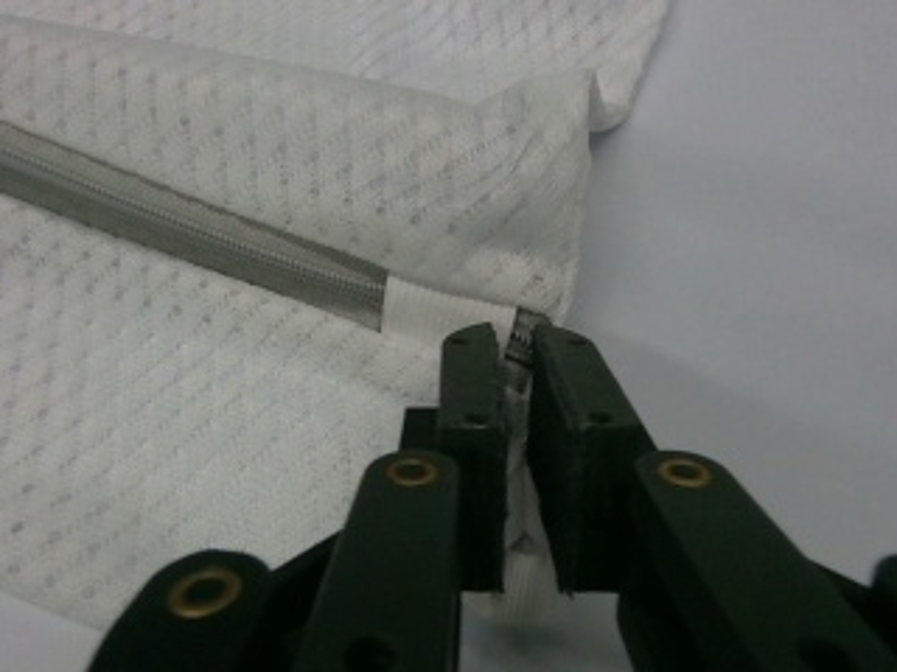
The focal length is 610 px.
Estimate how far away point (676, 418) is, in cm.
13.6
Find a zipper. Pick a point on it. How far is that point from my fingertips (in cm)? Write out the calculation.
Where the fingertips would meet: pixel (509, 371), depth ≈ 11.2 cm
Zipper: pixel (149, 217), depth ≈ 13.3 cm
Ahead = object depth - fingertip depth = 13.3 - 11.2 = 2.1 cm
Right of the fingertips ≈ -7.7 cm
Down from the fingertips ≈ -3.3 cm
Total distance = sqrt(ahead^2 + right^2 + down^2) = sqrt(2.1^2 + (-7.7)^2 + (-3.3)^2) = 8.6 cm
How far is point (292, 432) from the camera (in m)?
0.12
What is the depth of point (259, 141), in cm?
12.6
